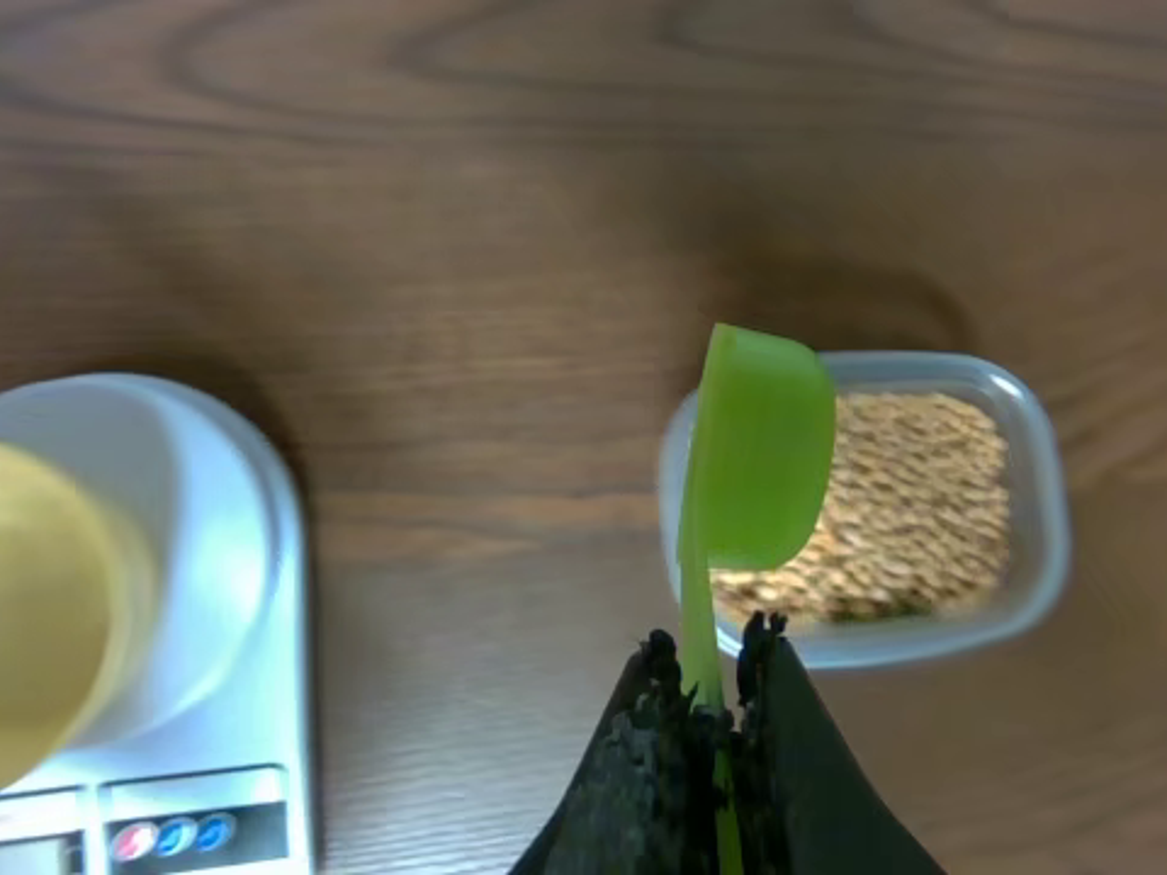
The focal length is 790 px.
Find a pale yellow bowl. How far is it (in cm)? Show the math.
Pixel: (8, 618)
Edge pixels: (37, 458), (37, 764)
Span in pixels = 764 - 458 = 306 px
True span ≈ 9.8 cm
Depth = focal length × true span / span in pixels = 790 × 9.8 / 306 = 25.3 cm
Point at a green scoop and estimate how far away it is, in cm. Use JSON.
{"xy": [762, 448], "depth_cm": 12.7}
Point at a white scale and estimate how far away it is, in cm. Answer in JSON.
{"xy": [249, 526], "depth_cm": 30.8}
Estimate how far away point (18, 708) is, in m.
0.266
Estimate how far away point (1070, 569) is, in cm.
39.5
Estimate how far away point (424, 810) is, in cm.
33.6
